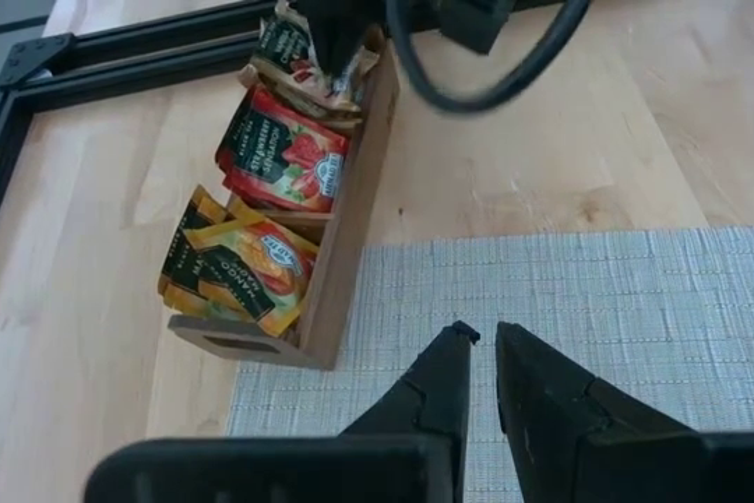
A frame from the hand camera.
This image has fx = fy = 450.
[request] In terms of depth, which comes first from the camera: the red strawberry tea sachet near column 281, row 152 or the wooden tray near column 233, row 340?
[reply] wooden tray
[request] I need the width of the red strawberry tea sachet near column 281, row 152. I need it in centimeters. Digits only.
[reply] 7.1
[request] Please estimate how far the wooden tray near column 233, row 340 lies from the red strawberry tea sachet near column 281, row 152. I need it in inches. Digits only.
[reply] 4.6
